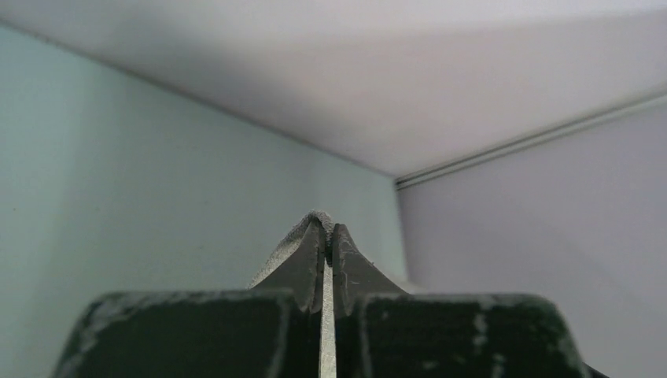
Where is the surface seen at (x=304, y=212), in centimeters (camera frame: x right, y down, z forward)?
(-6.2, 4.4, 68.6)

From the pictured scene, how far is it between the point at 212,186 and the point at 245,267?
0.466ft

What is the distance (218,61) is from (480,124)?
548 mm

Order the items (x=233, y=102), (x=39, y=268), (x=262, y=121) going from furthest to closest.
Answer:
(x=262, y=121) > (x=233, y=102) > (x=39, y=268)

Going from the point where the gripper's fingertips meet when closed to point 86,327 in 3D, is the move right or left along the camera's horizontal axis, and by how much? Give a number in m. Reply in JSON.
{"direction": "left", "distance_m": 0.023}

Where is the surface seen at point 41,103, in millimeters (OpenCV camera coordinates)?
(-358, -106, 408)

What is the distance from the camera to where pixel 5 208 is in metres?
0.359

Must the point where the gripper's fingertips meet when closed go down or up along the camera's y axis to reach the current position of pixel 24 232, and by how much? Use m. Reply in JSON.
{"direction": "down", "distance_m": 0.028}

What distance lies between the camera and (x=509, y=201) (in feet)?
2.690

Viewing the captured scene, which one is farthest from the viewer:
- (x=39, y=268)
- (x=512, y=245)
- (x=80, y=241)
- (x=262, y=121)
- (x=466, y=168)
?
(x=466, y=168)

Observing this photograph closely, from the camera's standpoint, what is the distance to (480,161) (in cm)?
87.6

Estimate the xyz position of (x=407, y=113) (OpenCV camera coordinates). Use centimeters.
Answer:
(14.5, -15.5, 67.5)

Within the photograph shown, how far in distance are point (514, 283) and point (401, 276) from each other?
26.3 centimetres

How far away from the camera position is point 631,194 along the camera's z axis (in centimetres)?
66.7

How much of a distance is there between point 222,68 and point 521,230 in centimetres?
72.4

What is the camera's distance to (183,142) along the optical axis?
53.2 centimetres

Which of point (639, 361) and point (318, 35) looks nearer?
point (318, 35)

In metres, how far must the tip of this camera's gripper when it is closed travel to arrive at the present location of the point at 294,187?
0.542

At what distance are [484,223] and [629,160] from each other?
1.028ft

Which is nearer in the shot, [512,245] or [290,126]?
[290,126]

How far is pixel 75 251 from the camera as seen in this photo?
39.2 cm

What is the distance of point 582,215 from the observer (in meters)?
0.715

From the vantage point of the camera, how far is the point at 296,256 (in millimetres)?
101

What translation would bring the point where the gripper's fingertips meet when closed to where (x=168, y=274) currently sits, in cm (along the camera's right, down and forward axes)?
(-22.7, 9.7, 31.2)

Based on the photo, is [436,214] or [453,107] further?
[436,214]

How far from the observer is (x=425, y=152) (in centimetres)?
85.2

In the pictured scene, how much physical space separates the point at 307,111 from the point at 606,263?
668 mm
